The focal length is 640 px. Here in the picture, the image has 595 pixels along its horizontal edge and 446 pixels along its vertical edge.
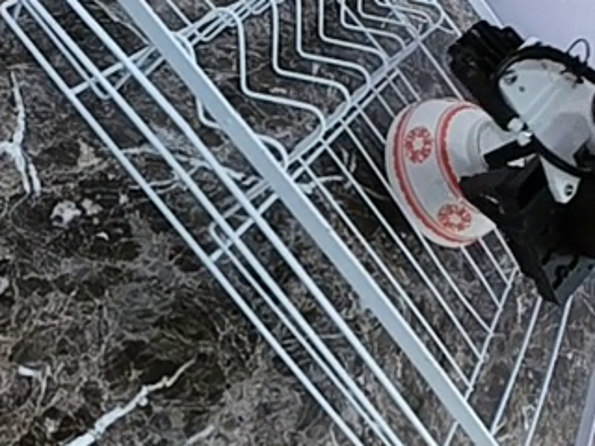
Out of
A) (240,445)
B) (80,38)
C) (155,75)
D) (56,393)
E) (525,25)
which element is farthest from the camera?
(525,25)

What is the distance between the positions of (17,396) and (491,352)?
14.52 inches

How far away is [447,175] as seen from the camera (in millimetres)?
431

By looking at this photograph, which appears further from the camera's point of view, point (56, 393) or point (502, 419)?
point (502, 419)

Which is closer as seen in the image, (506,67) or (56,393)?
(56,393)

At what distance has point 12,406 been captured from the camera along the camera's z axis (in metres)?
0.249

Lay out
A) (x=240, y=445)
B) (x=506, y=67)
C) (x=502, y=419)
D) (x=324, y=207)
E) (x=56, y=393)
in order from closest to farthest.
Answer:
(x=56, y=393) → (x=506, y=67) → (x=240, y=445) → (x=324, y=207) → (x=502, y=419)

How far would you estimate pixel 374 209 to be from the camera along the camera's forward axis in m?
0.458

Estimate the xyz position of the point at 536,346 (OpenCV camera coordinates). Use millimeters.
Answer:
(215, 110, 540)

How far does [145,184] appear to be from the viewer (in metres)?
0.339

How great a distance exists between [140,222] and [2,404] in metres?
0.121

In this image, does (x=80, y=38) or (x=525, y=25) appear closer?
(x=80, y=38)

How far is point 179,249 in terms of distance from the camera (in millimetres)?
337

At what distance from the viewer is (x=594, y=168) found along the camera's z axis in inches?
11.59

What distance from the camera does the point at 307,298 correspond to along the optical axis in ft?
1.261

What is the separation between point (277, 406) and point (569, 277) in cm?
17.3

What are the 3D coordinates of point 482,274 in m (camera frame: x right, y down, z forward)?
(0.156, 0.043, 0.524)

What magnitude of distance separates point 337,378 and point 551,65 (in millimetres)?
214

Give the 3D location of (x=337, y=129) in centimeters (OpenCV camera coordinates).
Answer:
(2.9, -6.9, 46.5)

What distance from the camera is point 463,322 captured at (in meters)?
0.479

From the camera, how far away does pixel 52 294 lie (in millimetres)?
281

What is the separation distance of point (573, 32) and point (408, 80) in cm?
35.7

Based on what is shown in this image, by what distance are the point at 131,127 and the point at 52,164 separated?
0.184 ft
